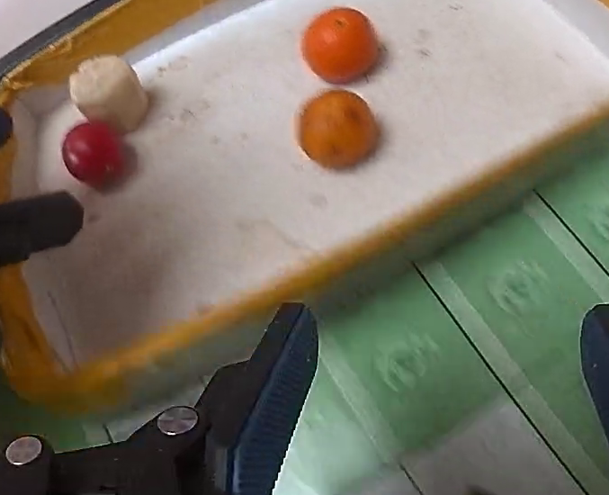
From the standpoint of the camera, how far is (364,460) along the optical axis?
0.18m

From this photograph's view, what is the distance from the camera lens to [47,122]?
0.28 meters

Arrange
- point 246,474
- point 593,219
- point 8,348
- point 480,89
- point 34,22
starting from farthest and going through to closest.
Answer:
point 34,22
point 480,89
point 593,219
point 8,348
point 246,474

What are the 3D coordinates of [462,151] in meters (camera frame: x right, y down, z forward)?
(0.066, -0.040, 0.222)

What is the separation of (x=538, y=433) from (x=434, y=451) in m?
0.04

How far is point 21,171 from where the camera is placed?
255 millimetres

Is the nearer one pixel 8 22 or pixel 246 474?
pixel 246 474

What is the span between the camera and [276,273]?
21.6 cm

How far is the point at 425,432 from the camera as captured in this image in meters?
0.18

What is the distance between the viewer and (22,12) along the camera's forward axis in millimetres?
1698

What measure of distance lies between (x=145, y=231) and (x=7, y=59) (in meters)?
0.19

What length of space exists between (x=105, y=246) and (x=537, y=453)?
0.19 metres

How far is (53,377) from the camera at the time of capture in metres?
0.17

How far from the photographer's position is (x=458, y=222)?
183 mm

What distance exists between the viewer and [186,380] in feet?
0.63

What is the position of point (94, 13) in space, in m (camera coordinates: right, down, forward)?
(-0.142, -0.140, 0.315)

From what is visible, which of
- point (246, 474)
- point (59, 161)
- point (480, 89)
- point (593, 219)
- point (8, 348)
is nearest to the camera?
point (246, 474)

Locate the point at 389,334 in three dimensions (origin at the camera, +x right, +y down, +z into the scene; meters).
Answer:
(0.030, 0.032, 0.198)

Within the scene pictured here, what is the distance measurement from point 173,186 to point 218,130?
0.04 meters

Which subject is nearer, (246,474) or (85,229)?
(246,474)

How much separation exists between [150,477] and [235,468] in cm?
1.3

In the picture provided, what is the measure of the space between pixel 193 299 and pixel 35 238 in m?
0.07

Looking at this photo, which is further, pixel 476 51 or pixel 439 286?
pixel 476 51
